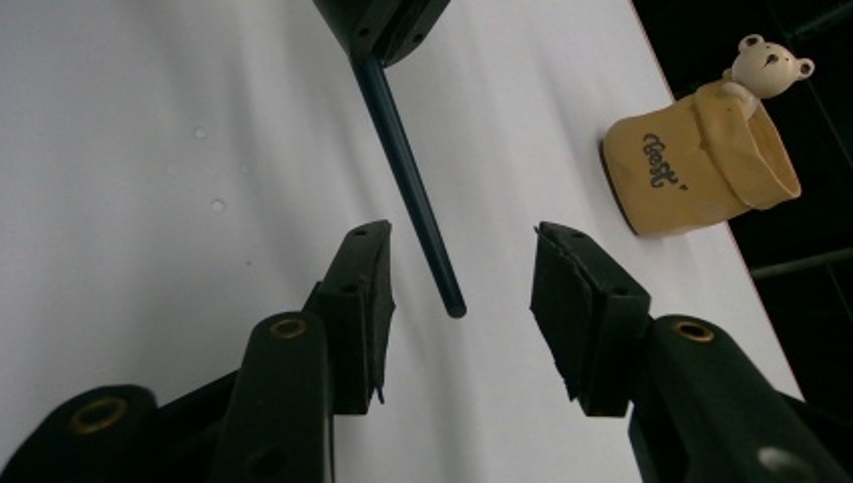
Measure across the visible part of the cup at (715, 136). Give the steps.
Physical size ≈ 7.3 cm
Edge pixels: (688, 94), (761, 207)
Apparent size = √((761 − 688)² + (207 − 94)²) = 135 px
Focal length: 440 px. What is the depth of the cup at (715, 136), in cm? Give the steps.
Distance from the camera = focal length × physical size ÷ apparent size = 440 × 7.3 ÷ 135 = 23.8 cm
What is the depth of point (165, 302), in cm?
10.2
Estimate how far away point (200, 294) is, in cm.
10.8
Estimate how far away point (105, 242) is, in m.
0.10
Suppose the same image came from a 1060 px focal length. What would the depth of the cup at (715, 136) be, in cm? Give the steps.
Distance from the camera = focal length × physical size ÷ apparent size = 1060 × 7.3 ÷ 135 = 57.3 cm
